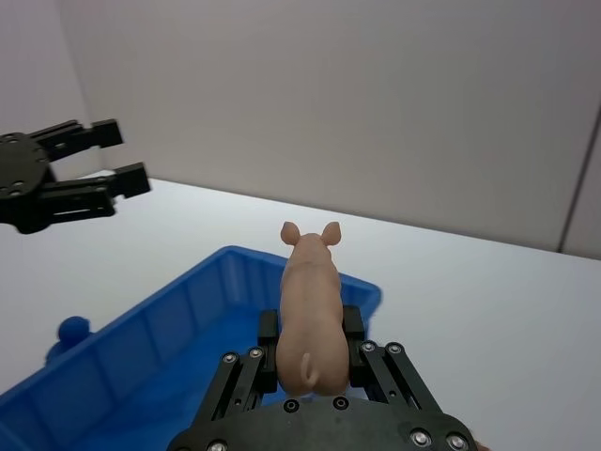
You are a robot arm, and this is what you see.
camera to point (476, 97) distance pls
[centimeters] ~45.3 centimeters.
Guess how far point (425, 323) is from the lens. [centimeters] ~37.6 centimeters.
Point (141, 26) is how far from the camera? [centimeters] ~67.2 centimeters.
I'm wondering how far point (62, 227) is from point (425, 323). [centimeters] ~60.0 centimeters.
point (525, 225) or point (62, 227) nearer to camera Point (525, 225).
